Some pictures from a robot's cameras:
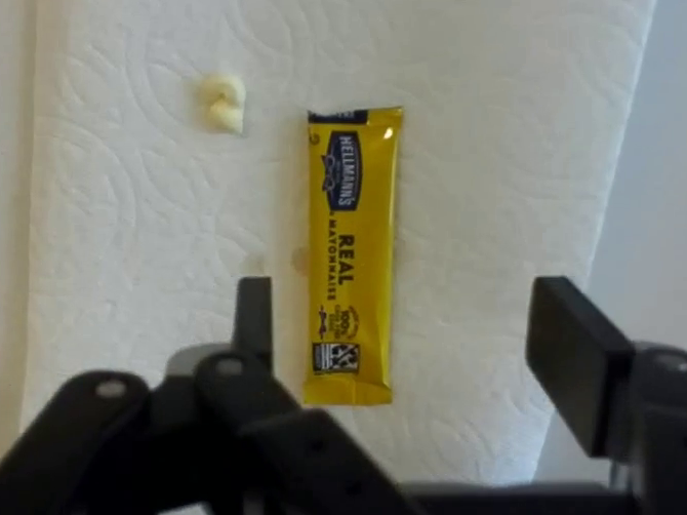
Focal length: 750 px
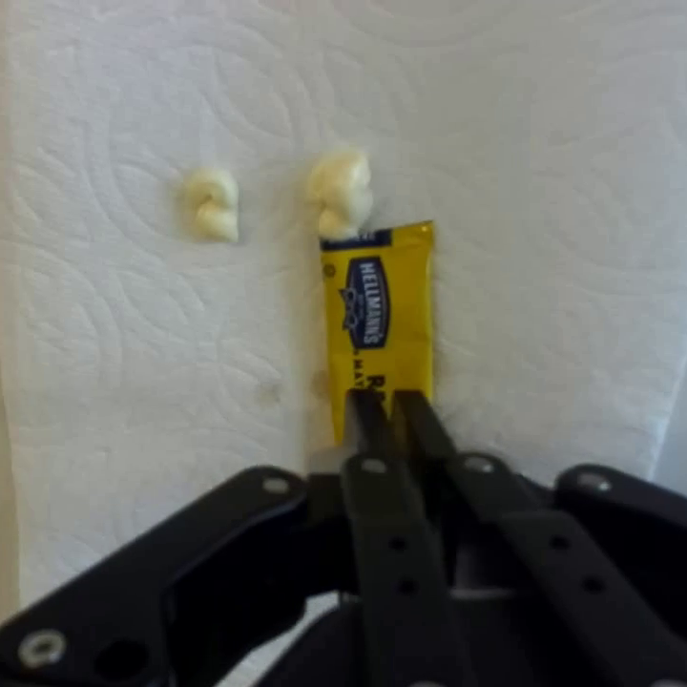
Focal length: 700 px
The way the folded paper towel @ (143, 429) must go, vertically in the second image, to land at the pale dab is up.
